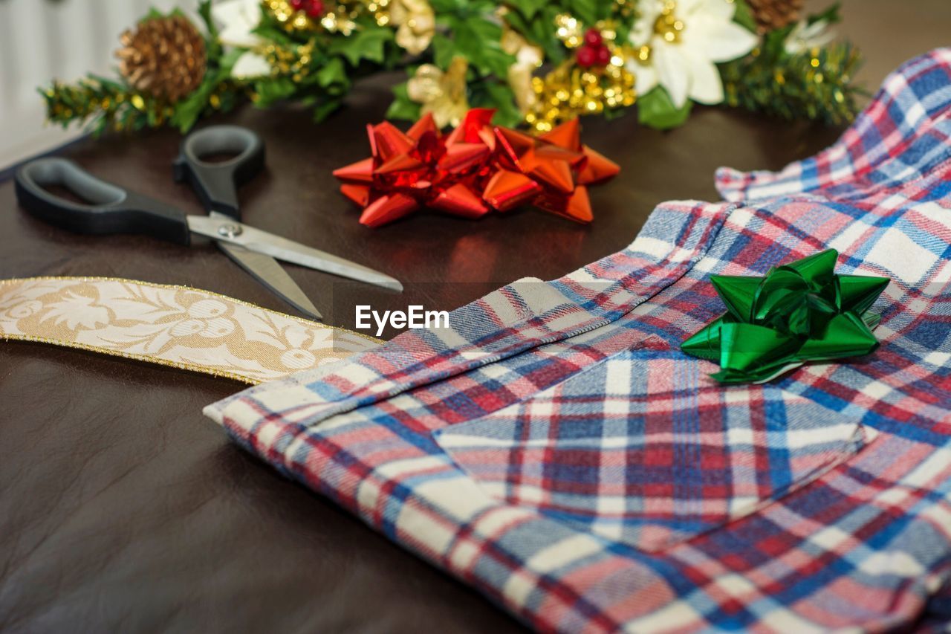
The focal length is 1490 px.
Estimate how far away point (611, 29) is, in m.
0.802
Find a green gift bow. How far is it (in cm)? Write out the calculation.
Pixel: (787, 319)
Opposite edges: (683, 349), (886, 285)
Apparent size = sqrt((886 - 683)^2 + (349 - 285)^2) = 213 px
Physical size: about 8.1 cm
Distance from the camera = focal length * physical size / apparent size = 1490 * 8.1 / 213 = 56.7 cm
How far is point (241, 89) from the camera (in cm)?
83.6
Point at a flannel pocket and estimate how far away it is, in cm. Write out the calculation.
Pixel: (651, 447)
Opposite edges: (450, 454), (868, 439)
Apparent size = sqrt((868 - 450)^2 + (454 - 439)^2) = 418 px
Physical size: about 14.9 cm
Distance from the camera = focal length * physical size / apparent size = 1490 * 14.9 / 418 = 53.1 cm
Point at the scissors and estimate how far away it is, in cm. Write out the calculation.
Pixel: (175, 220)
Opposite edges: (21, 169), (400, 285)
Apparent size = sqrt((400 - 21)^2 + (285 - 169)^2) = 396 px
Physical size: about 18.2 cm
Distance from the camera = focal length * physical size / apparent size = 1490 * 18.2 / 396 = 68.5 cm
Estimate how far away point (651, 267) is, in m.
0.633
